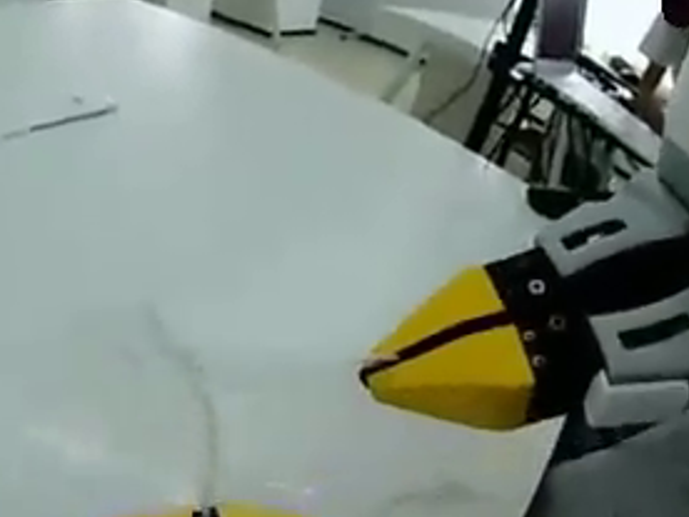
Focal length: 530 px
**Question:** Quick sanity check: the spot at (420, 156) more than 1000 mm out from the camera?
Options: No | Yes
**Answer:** No

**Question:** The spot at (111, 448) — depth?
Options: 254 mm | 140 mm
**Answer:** 254 mm

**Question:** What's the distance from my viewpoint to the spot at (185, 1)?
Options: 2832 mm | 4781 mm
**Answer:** 2832 mm

